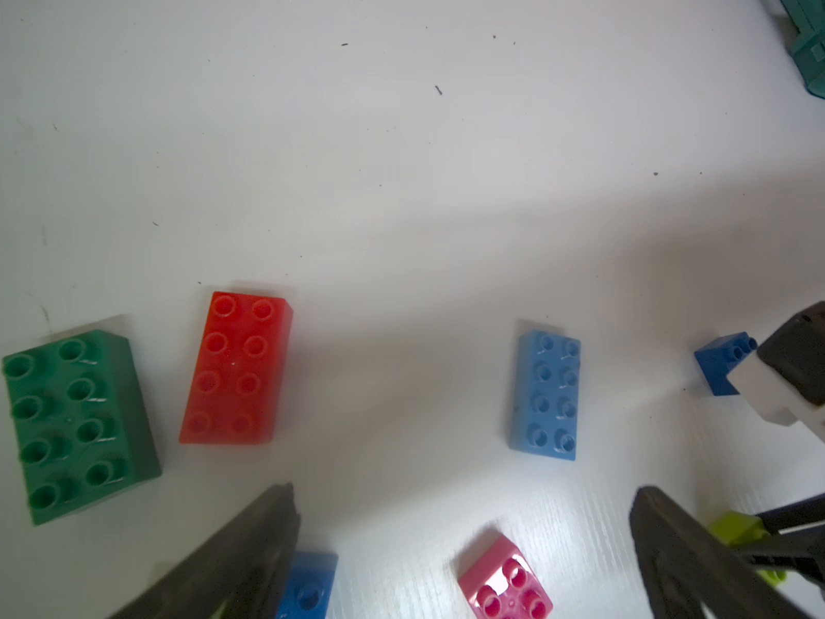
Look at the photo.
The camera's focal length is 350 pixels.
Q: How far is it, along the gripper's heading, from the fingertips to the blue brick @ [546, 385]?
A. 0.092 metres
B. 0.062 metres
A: A
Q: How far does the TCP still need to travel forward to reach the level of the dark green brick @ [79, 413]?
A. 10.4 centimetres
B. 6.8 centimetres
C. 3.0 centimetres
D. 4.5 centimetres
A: D
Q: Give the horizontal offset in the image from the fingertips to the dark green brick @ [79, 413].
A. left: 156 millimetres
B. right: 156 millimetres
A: A
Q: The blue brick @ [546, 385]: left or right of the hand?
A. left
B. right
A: B
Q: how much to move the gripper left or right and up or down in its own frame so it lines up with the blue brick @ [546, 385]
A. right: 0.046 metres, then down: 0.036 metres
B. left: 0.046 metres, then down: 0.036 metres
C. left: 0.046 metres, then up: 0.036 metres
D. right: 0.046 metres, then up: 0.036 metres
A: A
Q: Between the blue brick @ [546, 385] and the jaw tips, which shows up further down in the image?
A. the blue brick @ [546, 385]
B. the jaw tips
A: B
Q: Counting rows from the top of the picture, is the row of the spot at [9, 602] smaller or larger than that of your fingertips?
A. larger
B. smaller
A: A
